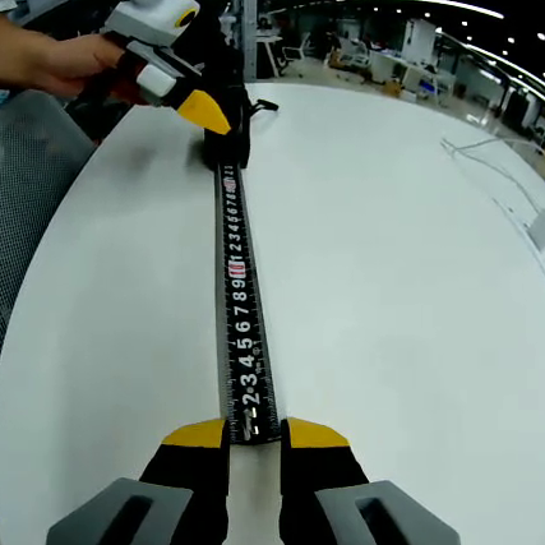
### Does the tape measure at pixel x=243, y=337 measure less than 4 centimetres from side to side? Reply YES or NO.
YES.

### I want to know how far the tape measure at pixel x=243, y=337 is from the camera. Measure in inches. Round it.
The camera is 6 inches from the tape measure at pixel x=243, y=337.

